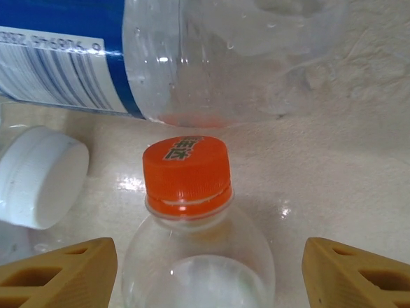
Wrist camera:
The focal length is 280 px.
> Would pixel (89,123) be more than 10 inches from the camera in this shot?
Nope.
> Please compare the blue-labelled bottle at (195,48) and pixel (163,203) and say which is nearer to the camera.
The blue-labelled bottle at (195,48).
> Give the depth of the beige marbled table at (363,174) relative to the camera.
Approximately 4.8 inches.
